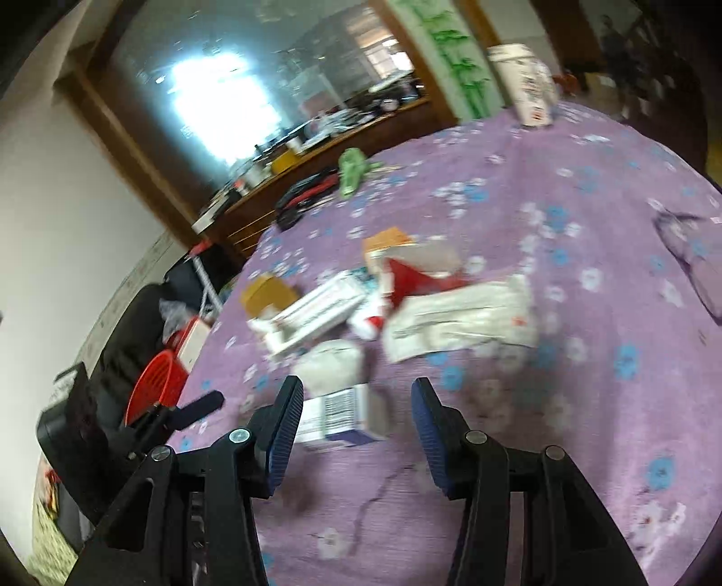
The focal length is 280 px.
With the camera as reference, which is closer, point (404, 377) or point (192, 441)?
point (404, 377)

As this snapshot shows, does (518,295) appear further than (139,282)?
No

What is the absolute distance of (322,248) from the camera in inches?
18.05

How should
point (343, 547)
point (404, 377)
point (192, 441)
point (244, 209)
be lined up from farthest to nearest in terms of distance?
point (244, 209) > point (192, 441) > point (404, 377) > point (343, 547)

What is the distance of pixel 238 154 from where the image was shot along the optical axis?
1066mm

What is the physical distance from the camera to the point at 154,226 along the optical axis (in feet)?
4.63

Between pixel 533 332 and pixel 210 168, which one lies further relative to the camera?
pixel 210 168

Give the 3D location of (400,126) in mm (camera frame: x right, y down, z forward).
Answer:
(136, -568, 708)

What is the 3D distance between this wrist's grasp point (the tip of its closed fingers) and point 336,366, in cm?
8.7

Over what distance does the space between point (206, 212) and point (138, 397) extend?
94.7cm

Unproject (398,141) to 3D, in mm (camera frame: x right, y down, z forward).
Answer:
(132, -536, 747)

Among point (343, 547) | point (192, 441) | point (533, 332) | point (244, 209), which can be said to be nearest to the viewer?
point (343, 547)

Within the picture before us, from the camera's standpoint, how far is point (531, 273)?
212 millimetres

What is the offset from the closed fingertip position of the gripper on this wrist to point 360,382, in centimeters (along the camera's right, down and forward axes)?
(0.2, 2.1, 9.0)

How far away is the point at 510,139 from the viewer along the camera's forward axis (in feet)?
1.27

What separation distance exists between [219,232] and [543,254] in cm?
138.3

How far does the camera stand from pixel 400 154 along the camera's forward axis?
596mm

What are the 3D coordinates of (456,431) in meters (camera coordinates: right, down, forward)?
(0.034, 0.040, 0.083)

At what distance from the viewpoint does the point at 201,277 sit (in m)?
1.13

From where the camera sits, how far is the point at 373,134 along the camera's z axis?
735 mm

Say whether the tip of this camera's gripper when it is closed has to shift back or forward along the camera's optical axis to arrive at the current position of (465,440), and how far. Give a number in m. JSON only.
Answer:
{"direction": "back", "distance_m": 0.053}

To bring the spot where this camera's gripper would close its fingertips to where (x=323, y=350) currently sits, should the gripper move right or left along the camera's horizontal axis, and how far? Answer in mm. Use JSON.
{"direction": "left", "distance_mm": 27}

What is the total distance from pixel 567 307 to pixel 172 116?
1693 mm

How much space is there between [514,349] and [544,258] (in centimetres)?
10.1

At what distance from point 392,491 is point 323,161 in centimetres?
91.8

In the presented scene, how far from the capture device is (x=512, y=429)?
0.484ft

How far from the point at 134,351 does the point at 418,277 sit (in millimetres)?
1145
